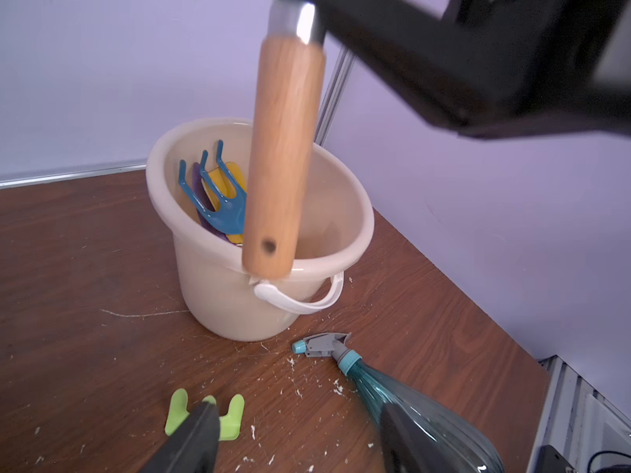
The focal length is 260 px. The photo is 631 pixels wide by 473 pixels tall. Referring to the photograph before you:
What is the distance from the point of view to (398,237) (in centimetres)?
61.9

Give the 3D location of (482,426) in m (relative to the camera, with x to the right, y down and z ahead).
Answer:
(0.238, 0.254, 0.383)

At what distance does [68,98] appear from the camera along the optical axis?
37.4cm

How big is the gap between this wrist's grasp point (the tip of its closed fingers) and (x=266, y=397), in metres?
0.243

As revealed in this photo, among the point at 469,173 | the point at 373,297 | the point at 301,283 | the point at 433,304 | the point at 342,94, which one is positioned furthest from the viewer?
the point at 342,94

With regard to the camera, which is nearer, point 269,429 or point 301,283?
point 301,283

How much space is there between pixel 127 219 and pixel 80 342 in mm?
181

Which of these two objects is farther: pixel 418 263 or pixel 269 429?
pixel 418 263

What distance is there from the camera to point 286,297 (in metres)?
0.205

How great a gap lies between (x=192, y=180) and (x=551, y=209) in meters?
0.575

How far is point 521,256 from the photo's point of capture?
0.533 metres

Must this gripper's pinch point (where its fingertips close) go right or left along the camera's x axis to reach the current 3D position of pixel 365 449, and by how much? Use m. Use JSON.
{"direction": "right", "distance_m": 0.065}

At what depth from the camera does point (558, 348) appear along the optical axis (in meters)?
0.531

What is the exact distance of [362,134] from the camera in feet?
2.385

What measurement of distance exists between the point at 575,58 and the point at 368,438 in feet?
1.188

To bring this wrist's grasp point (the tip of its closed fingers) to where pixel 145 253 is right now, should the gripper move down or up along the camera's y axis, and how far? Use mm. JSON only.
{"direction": "up", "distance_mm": 33}

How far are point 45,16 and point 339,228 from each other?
1.416 feet

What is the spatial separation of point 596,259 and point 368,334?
0.391m

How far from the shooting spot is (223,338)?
1.051ft

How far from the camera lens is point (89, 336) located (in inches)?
10.56

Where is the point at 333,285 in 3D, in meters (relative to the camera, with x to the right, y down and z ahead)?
(0.019, 0.052, 0.297)

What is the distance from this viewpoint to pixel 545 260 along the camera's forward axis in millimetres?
510

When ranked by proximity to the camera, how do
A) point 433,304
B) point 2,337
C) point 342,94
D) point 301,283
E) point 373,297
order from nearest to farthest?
1. point 301,283
2. point 2,337
3. point 373,297
4. point 433,304
5. point 342,94

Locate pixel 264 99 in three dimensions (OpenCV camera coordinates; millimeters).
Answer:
(-16, -38, 81)

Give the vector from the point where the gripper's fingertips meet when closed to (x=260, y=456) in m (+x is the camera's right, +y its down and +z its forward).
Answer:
(-0.051, 0.157, 0.167)

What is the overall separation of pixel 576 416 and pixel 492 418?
0.633 feet

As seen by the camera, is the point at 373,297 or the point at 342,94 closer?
the point at 373,297
